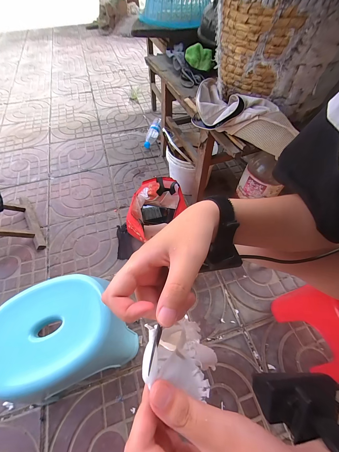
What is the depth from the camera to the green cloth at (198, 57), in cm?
73.5
